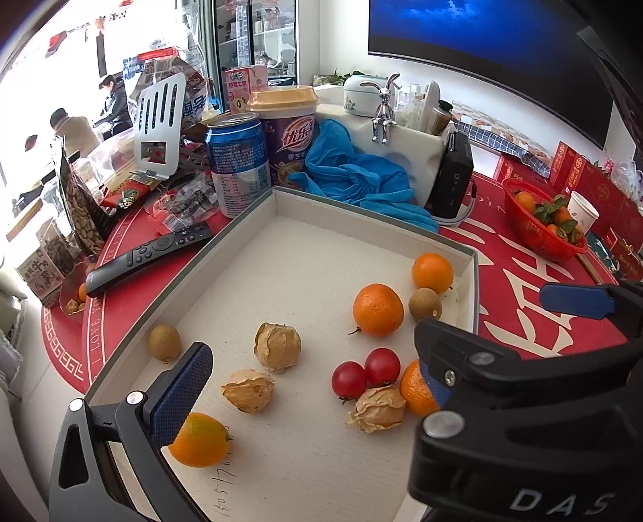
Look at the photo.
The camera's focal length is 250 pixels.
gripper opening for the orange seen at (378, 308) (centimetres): 3.2
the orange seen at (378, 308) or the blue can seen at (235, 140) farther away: blue can
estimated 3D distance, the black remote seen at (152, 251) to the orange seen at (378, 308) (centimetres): 21.9
